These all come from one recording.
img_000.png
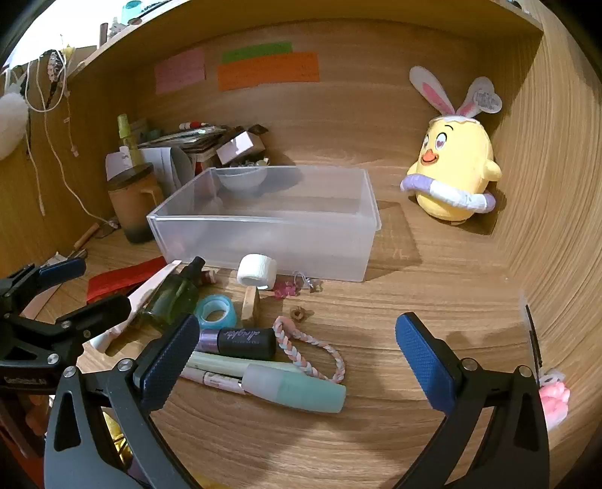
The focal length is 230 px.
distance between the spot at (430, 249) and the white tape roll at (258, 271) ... 229 mm
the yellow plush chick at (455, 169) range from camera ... 256 mm
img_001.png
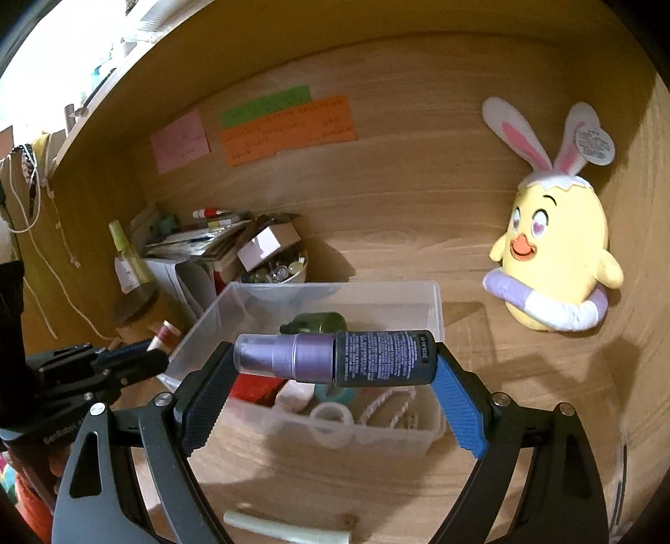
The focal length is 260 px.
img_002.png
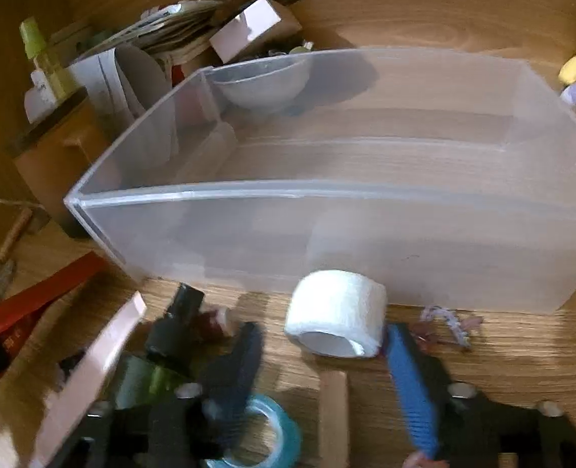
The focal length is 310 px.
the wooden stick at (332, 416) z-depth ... 93 mm
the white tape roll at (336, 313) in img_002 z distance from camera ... 105 mm
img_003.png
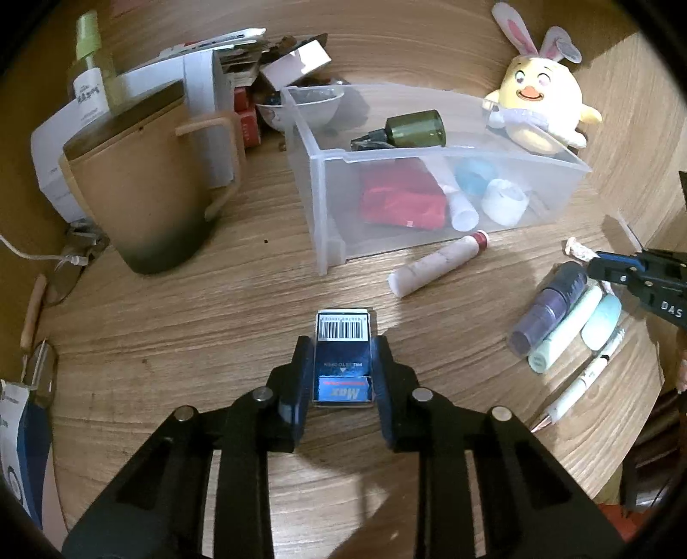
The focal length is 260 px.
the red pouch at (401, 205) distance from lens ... 136 mm
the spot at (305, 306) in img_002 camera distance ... 113 mm
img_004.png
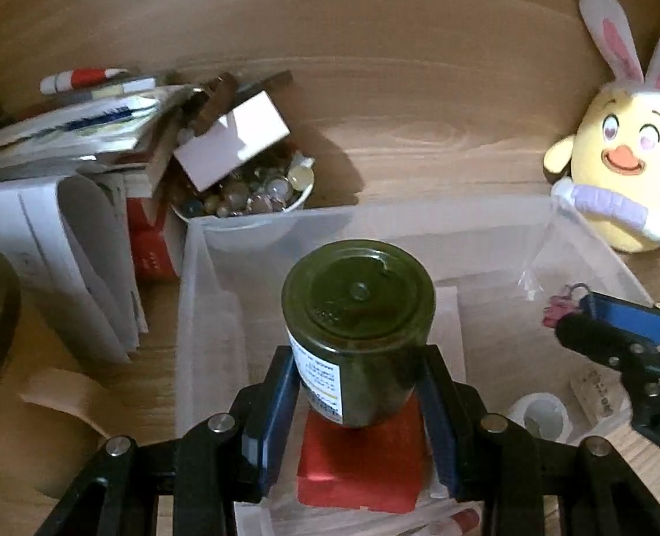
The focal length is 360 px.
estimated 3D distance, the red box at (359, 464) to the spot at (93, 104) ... 231 mm
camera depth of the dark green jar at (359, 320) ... 92 mm
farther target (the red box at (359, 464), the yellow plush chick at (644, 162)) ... the yellow plush chick
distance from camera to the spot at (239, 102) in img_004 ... 204 mm
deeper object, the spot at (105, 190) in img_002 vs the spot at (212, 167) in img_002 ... the spot at (212, 167) in img_002
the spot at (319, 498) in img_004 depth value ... 136 mm
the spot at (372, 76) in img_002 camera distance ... 199 mm
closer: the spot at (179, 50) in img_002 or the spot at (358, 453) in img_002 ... the spot at (358, 453) in img_002
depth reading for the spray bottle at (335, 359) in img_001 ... 101 mm
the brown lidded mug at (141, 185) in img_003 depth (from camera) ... 106 mm
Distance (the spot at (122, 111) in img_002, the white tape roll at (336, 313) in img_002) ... 255 mm
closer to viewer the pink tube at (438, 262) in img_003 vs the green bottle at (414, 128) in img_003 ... the pink tube
